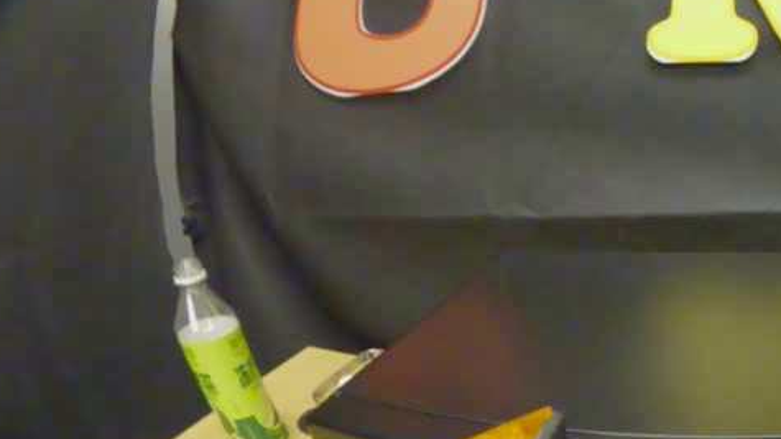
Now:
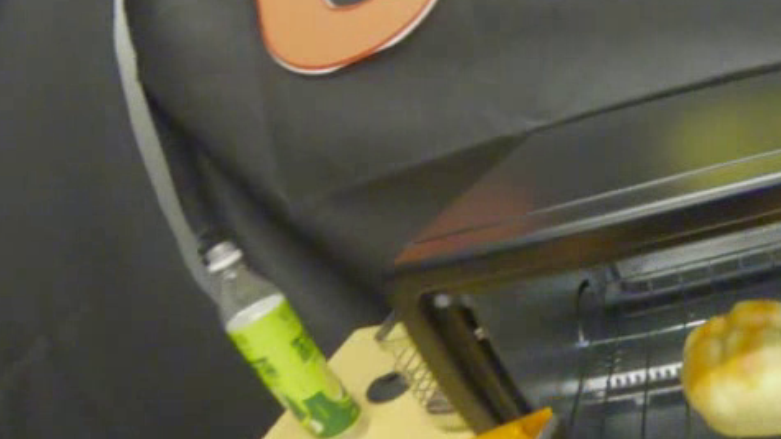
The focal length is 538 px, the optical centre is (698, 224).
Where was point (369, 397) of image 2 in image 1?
[299, 425]
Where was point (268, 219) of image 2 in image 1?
[254, 215]
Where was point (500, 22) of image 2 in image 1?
[519, 97]
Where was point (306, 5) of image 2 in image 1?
[341, 21]
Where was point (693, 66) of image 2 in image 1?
[694, 191]
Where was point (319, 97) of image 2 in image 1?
[330, 118]
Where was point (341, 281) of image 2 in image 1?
[307, 298]
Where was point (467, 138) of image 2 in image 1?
[455, 206]
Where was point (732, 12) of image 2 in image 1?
[751, 143]
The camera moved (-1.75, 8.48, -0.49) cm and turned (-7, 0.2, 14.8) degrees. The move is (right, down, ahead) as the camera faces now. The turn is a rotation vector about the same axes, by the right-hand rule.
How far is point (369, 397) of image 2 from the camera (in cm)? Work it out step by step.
In image 1: (299, 425)
Lens distortion: too large to triangulate
Depth by eye ~ 39.2 cm
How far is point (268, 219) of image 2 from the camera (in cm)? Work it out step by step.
In image 1: (254, 215)
Lens distortion: too large to triangulate
Depth by eye ~ 53.4 cm
